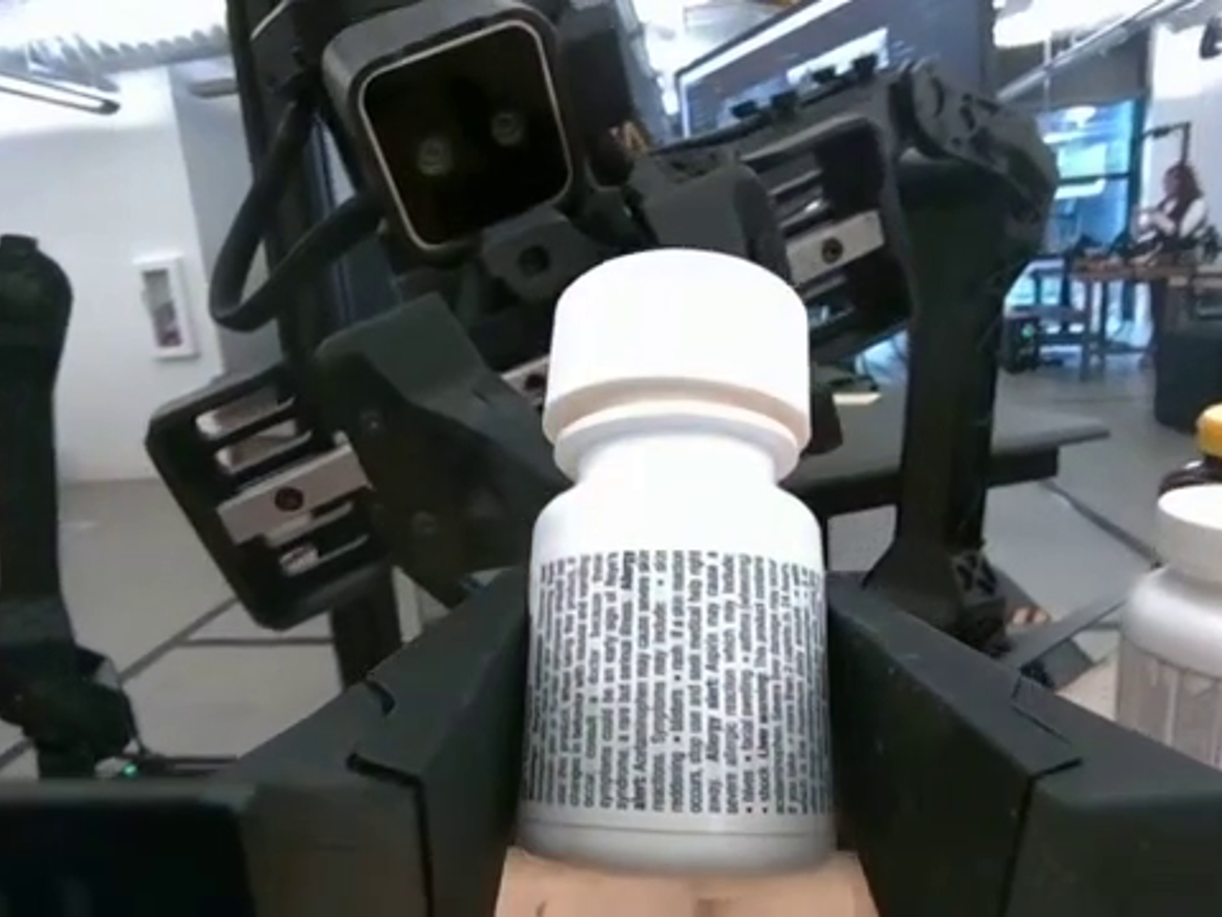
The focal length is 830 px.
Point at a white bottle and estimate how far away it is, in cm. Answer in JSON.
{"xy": [681, 696], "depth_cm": 8.4}
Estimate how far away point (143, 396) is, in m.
4.947
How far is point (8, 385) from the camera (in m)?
0.545
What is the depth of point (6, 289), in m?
0.527
